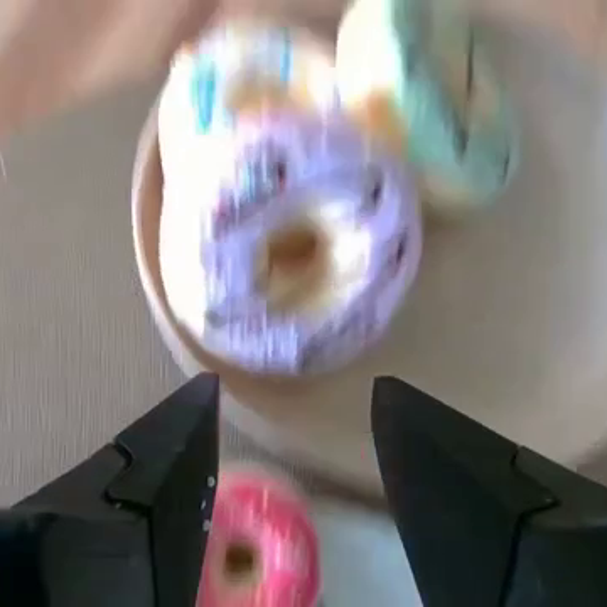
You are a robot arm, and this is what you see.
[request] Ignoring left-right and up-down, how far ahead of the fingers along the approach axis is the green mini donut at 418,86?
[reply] ~8.7 centimetres
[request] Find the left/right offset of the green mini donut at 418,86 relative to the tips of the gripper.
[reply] right: 4.0 centimetres
